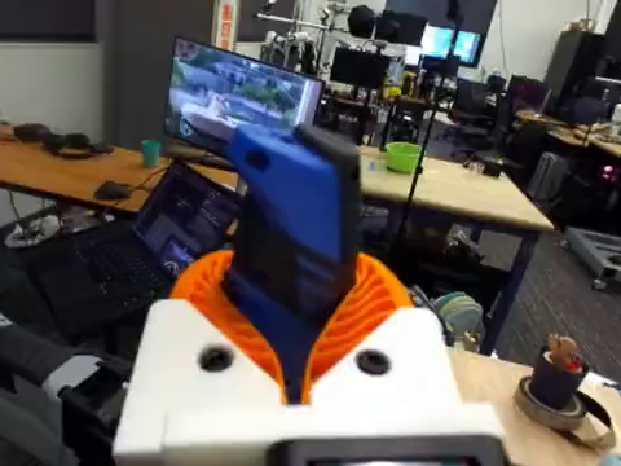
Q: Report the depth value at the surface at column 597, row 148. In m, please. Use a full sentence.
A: In camera coordinates, the surface at column 597, row 148 has a depth of 4.47 meters.
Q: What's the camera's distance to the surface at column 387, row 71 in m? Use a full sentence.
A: The scene depth at the surface at column 387, row 71 is 5.06 meters.
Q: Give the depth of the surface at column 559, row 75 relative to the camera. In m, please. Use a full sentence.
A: The surface at column 559, row 75 lies at roughly 6.24 meters from the camera.
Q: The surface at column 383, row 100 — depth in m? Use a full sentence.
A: The camera sees the surface at column 383, row 100 at a depth of 5.17 meters.
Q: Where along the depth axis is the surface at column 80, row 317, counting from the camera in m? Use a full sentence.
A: The range from the camera to the surface at column 80, row 317 is 0.86 meters.
